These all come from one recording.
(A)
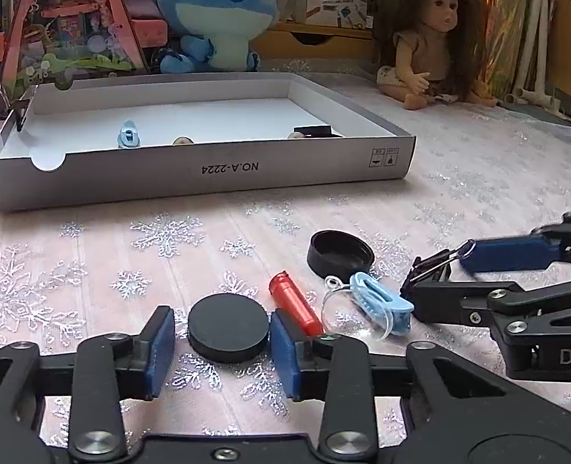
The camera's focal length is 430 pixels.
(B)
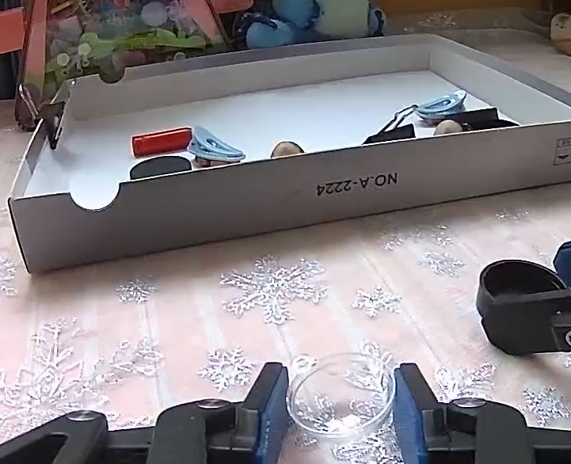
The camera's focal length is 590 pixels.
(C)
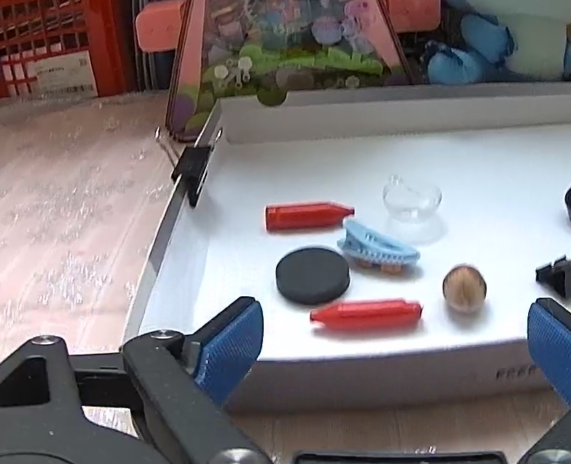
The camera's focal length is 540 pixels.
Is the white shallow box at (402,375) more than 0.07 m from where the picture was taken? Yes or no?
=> Yes.
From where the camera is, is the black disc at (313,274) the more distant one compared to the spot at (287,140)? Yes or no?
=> No.
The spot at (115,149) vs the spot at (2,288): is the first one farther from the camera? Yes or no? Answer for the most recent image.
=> Yes.
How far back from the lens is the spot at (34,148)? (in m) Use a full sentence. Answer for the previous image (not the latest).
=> The camera sees the spot at (34,148) at a depth of 0.289 m.
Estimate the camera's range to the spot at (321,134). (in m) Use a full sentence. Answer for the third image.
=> Along the camera's viewing axis, the spot at (321,134) is 0.364 m out.
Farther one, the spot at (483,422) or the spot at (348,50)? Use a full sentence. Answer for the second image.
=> Comparing how far the spot at (483,422) and the spot at (348,50) are from the camera, the farther is the spot at (348,50).
